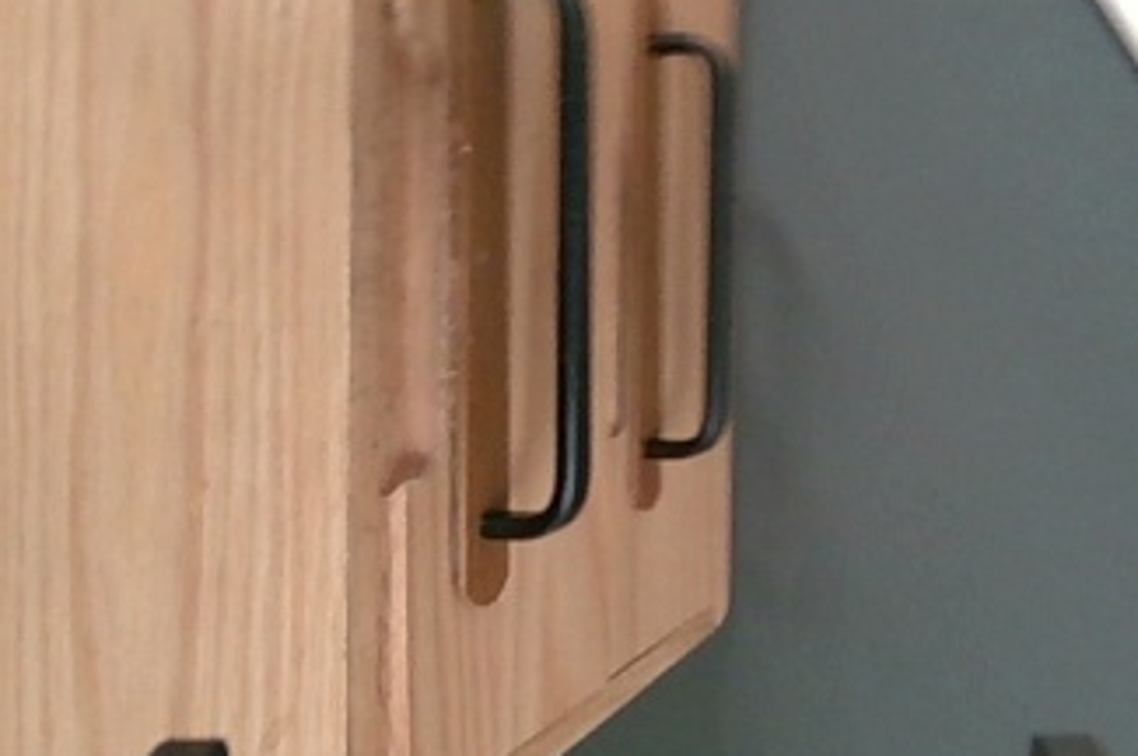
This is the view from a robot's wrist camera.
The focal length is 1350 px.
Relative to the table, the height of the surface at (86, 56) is 33.5 cm.
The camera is 62.9 cm above the table.
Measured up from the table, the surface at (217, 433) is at 33.5 cm.
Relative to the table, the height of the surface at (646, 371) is 12.7 cm.
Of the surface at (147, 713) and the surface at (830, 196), the surface at (147, 713) is higher.
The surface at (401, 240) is 31.6 cm above the table.
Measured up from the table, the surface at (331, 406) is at 33.6 cm.
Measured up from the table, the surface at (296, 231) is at 33.7 cm.
